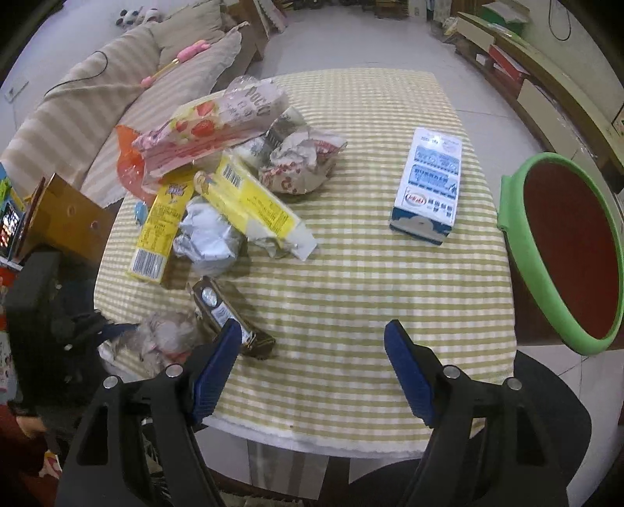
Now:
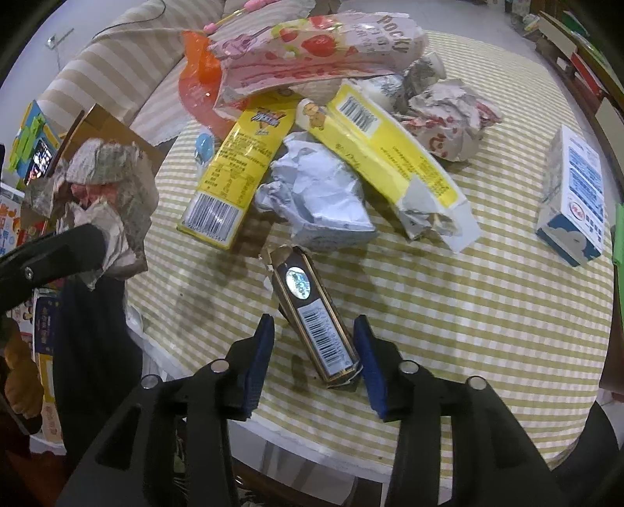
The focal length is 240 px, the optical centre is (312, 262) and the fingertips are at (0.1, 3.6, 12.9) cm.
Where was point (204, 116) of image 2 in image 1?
[137, 191]
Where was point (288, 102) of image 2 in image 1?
[190, 174]
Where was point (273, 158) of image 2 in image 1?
[181, 219]
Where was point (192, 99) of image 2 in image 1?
[128, 178]
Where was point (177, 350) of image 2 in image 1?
[141, 369]
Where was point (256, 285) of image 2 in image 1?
[186, 308]
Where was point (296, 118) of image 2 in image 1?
[194, 187]
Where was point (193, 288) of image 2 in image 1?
[145, 319]
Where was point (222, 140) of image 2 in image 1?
[149, 209]
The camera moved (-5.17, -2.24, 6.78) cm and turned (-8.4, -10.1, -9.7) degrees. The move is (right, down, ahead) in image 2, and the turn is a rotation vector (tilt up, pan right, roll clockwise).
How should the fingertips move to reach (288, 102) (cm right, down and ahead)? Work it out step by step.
In image 1: (190, 174)
Lens distortion: too large to triangulate
Depth by eye: about 13.4 cm
Right of the camera: about -1.6 cm
Down from the camera: about -10.7 cm
Offset = (right, down, depth) - fingertips = (-1.6, -10.7, 13.4) - (0.1, 3.6, 12.9) = (-1.7, -14.3, 0.5) cm
If I closed now, would that point be between the fingertips? no
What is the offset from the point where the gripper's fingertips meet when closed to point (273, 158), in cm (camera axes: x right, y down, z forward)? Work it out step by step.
In image 1: (181, 219)
Lens distortion: too large to triangulate
Depth by eye: about 13.6 cm
Right of the camera: about -2.4 cm
Down from the camera: about -6.4 cm
Offset = (right, down, depth) - fingertips = (-2.4, -6.4, 13.6) - (0.1, 3.6, 12.9) = (-2.5, -10.0, 0.7) cm
If I closed now, would that point be between the fingertips? no
